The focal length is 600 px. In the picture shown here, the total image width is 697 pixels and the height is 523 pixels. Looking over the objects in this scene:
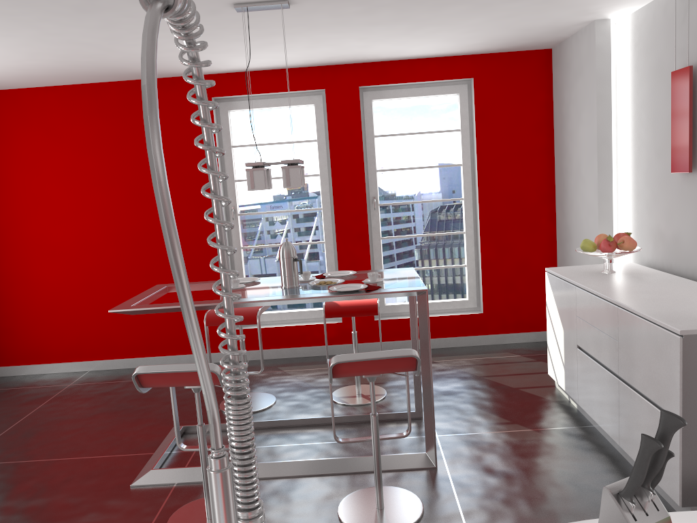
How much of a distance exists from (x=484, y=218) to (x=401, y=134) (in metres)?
1.07

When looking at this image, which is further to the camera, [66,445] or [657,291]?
[66,445]

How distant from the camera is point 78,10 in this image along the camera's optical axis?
128 inches

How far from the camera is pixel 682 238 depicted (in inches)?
147

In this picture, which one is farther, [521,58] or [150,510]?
[521,58]

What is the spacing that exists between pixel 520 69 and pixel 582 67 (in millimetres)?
766

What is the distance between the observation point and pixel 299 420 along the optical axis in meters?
4.01

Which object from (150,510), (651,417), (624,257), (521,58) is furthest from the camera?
(521,58)

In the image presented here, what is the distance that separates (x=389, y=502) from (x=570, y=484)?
0.92 m

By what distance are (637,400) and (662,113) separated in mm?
1950

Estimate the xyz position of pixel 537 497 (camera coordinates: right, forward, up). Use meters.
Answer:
(0.92, 2.95, -1.15)

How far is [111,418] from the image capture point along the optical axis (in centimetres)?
440

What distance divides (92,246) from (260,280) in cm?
244

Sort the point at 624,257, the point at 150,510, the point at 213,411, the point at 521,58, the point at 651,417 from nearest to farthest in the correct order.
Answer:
the point at 213,411 < the point at 651,417 < the point at 150,510 < the point at 624,257 < the point at 521,58

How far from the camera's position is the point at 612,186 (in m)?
4.45

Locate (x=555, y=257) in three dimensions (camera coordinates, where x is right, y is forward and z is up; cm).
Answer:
(188, 548, 3)

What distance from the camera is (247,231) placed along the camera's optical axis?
5603 mm

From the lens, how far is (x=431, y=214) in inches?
219

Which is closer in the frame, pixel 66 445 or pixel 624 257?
pixel 66 445

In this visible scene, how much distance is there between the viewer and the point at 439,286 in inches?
222

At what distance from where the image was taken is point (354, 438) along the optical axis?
10.1 feet

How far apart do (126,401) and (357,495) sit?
245 centimetres

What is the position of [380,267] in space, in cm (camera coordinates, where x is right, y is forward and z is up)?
(29, 562, -6)
